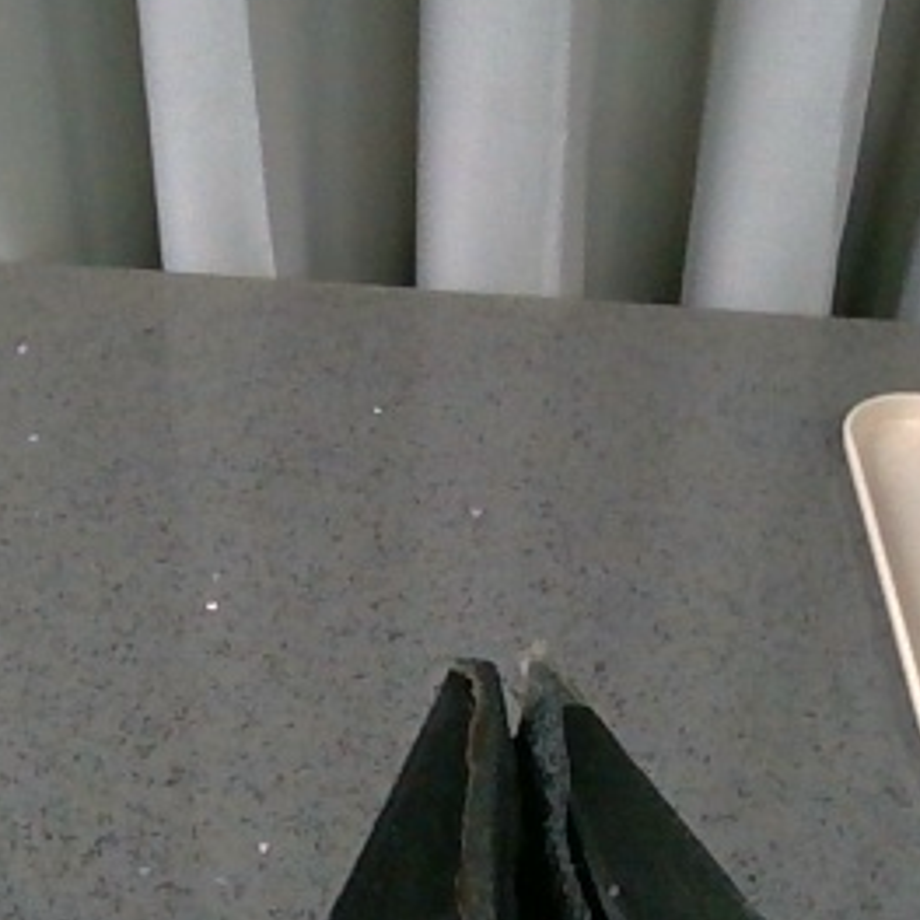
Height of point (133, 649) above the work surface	0.0 inches.
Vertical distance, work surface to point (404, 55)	4.4 inches.
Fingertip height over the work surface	9.4 inches.
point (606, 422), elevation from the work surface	0.0 inches.
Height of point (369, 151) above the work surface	2.5 inches.
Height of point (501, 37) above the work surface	5.2 inches.
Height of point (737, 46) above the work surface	5.0 inches.
